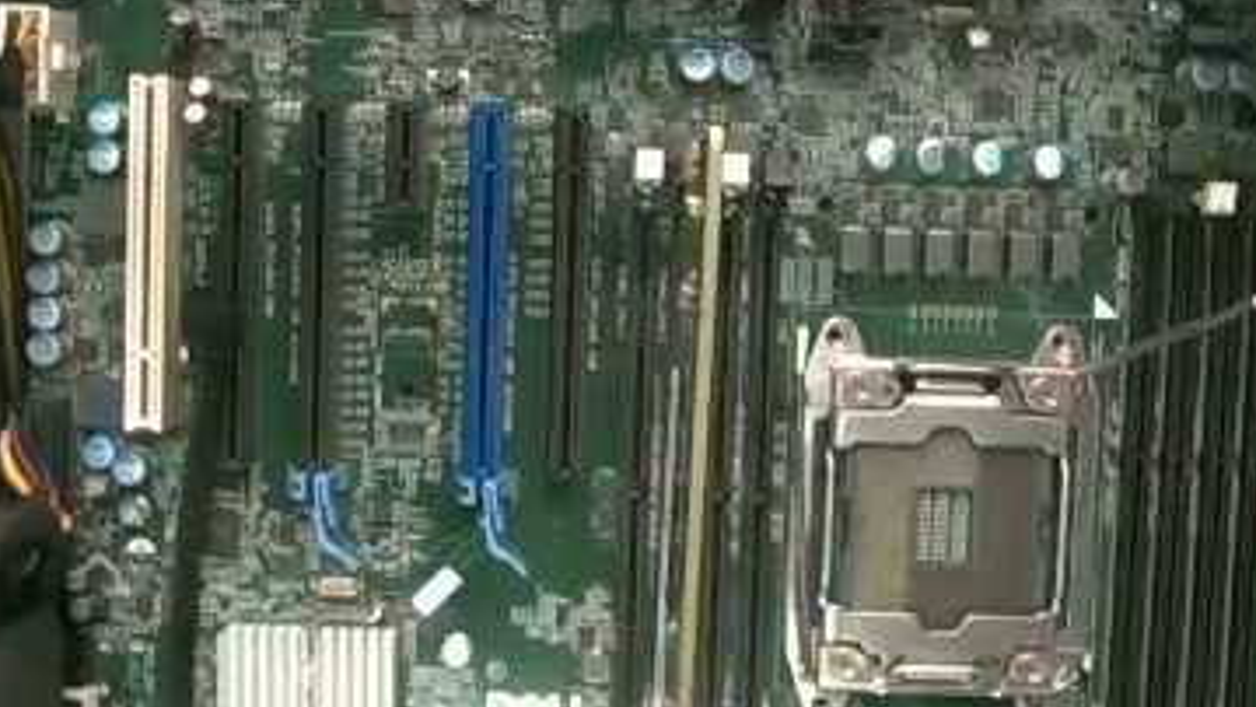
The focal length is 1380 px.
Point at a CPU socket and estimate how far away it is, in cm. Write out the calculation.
Pixel: (942, 477)
Edges: (936, 695), (947, 362)
Size in the image = sqrt((947 - 936)^2 + (695 - 362)^2) = 333 px
True size: about 8.4 cm
Distance = focal length * true size / size in the image = 1380 * 8.4 / 333 = 34.8 cm
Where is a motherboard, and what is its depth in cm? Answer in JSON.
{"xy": [397, 215], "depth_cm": 34.6}
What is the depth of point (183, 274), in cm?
34.7
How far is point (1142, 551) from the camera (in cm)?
34.9
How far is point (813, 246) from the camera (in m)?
0.347
